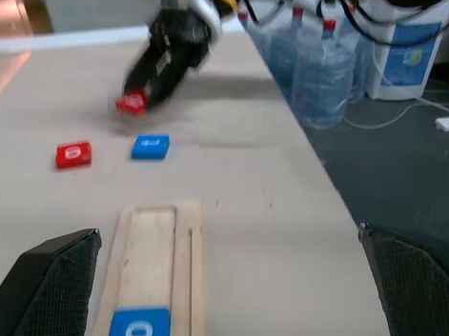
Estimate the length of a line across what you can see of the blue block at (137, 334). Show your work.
Physical size: about 3.0 cm
Opposite edges: (108, 335), (169, 334)
Apparent size = sqrt((169 - 108)^2 + (335 - 334)^2) = 61 px
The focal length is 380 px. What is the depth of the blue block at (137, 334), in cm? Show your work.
Distance = focal length * physical size / apparent size = 380 * 3.0 / 61 = 18.7 cm
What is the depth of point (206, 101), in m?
0.377
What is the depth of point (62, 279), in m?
0.075
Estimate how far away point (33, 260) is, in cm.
7.3
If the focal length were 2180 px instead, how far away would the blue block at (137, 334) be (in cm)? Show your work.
Distance = focal length * physical size / apparent size = 2180 * 3.0 / 61 = 107.2 cm
